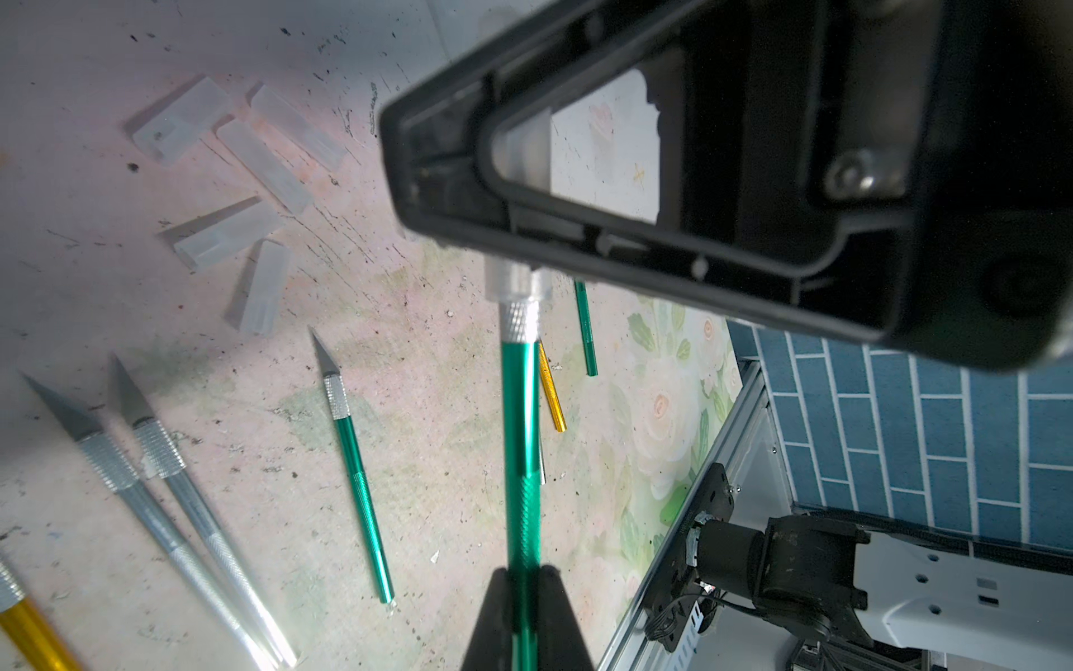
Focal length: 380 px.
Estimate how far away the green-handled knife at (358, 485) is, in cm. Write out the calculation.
True span ≈ 12.8 cm
Edge pixels: (324, 345), (388, 603)
Span in the image = √((388 - 324)² + (603 - 345)²) = 266 px
Depth = focal length · true span / span in the image = 380 · 12.8 / 266 = 18.3 cm
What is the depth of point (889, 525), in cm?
57.5
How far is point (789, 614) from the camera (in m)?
0.310
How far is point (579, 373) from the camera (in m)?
0.308
